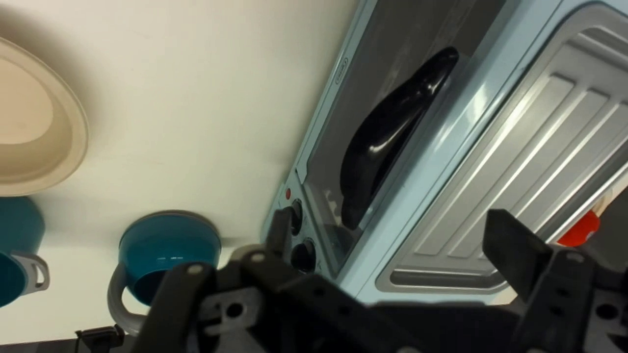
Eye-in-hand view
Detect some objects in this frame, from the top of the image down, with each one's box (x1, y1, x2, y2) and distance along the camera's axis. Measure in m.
- light blue toaster oven: [262, 0, 628, 303]; 0.213 m
- metal baking tray: [376, 4, 628, 293]; 0.243 m
- beige bowl: [0, 38, 88, 197]; 0.348 m
- black eggplant: [340, 47, 459, 229]; 0.224 m
- teal pot: [0, 197, 50, 307]; 0.347 m
- teal pot: [107, 211, 221, 335]; 0.418 m

